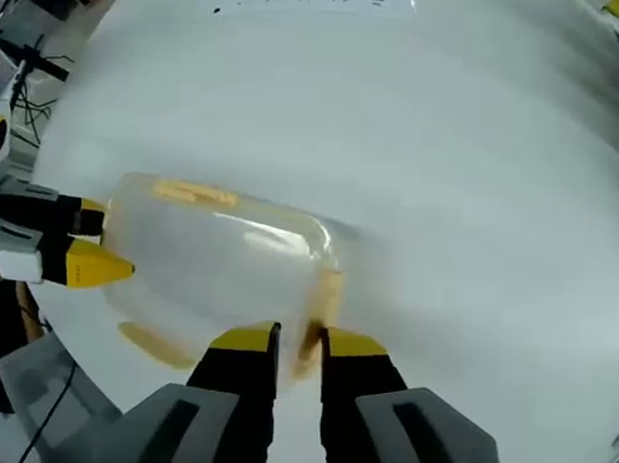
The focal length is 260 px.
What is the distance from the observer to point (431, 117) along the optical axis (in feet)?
0.611

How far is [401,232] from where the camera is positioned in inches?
7.44

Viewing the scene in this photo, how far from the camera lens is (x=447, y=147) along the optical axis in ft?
0.599

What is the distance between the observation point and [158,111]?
0.252 meters

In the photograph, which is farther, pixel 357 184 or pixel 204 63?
pixel 204 63

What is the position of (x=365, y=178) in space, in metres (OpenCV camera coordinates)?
(0.043, -0.040, 0.197)

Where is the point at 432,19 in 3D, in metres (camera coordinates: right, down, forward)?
(0.134, -0.214, 0.186)

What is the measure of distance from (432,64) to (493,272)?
0.185 metres

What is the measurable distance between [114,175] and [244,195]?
19.9 centimetres

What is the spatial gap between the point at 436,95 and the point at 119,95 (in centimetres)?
40.9

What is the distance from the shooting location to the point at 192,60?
24.7 cm

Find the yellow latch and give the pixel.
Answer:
(323,304)

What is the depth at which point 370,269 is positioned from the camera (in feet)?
0.633

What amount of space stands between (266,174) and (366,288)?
122 mm

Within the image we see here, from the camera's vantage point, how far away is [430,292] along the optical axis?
0.595 ft

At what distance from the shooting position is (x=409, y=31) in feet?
0.629

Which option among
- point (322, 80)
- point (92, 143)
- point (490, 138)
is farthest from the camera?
point (92, 143)

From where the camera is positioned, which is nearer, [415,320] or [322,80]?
[415,320]
